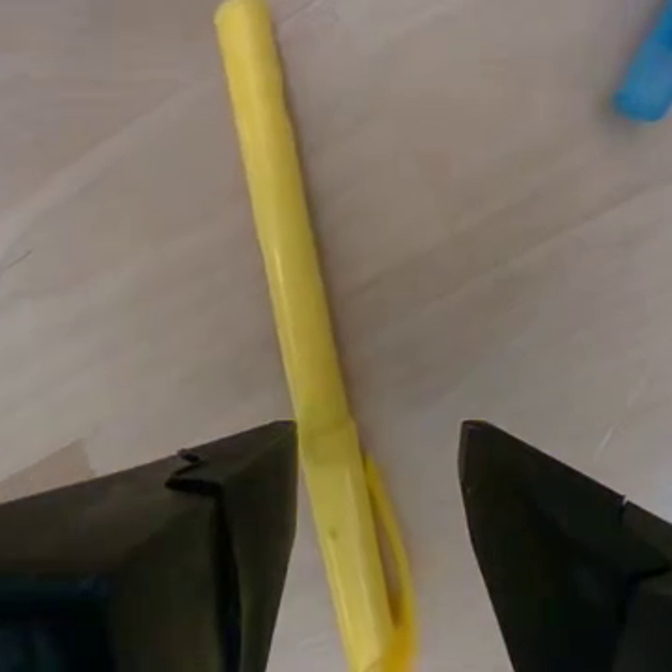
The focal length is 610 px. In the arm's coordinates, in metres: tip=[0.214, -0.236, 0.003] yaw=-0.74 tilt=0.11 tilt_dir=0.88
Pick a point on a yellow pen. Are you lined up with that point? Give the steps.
Yellow pen: pixel (297, 336)
Spot straight below the gripper: (357, 434)
Error right in the image ≈ -0.011 m
Error up in the image ≈ 0.020 m
Image right, in the arm's axes = (cos(yaw), sin(yaw)) = (cos(-0.74), sin(-0.74)) = (0.738, -0.674)
Image up, in the arm's axes = (-sin(yaw), cos(yaw)) = (0.674, 0.738)
Move = error right × image right + error up × image up = -0.011 × (0.738, -0.674) + 0.020 × (0.674, 0.738) = (0.005, 0.022) m
New position = tip + move = (0.214, -0.236) + (0.005, 0.022) = (0.219, -0.214) m
Distance to move = √(0.005² + 0.022²) = 0.023 m
Lined up (within 0.02 m)? 0.023 ≥ 0.02, so no
